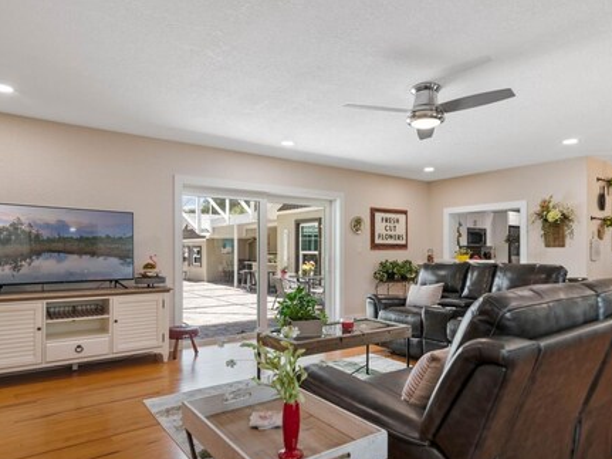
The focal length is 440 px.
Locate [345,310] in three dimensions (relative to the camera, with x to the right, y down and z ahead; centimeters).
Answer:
(64, 129, 683)

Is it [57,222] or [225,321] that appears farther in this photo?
[225,321]

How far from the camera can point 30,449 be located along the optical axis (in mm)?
2747

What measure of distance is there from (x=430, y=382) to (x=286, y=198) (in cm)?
495

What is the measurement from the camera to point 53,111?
437 cm

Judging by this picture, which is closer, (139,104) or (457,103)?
(457,103)

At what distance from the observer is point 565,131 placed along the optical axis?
15.1 feet

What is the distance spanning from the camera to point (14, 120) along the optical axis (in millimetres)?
4525

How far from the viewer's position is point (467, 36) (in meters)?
2.66

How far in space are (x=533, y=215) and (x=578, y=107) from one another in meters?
2.72

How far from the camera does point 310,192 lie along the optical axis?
21.6 ft

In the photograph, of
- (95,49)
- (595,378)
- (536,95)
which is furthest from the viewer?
(536,95)

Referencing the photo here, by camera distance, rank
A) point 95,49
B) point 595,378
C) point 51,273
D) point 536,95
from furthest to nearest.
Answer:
1. point 51,273
2. point 536,95
3. point 95,49
4. point 595,378

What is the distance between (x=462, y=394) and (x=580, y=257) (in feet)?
17.6

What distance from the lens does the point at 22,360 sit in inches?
158

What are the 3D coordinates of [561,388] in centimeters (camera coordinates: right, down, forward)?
(96, 60, 154)

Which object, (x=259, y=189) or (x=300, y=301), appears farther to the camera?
(x=259, y=189)

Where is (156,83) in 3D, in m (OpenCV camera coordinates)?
(-1.15, -1.13, 3.59)

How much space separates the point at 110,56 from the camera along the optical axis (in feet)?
10.3

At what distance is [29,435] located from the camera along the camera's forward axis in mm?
2949

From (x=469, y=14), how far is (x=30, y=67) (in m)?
3.00

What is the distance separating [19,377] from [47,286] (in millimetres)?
887

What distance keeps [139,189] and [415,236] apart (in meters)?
4.75
